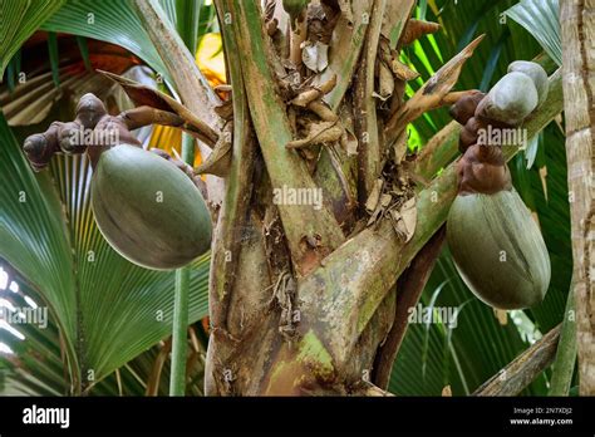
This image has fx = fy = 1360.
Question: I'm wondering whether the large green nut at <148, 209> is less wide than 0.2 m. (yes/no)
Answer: no

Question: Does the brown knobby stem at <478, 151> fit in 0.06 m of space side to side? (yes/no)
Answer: no

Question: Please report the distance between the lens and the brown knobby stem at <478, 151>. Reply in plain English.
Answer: About 3.73 m.

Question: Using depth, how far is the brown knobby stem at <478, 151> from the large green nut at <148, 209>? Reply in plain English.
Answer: Straight line: 0.92 m.

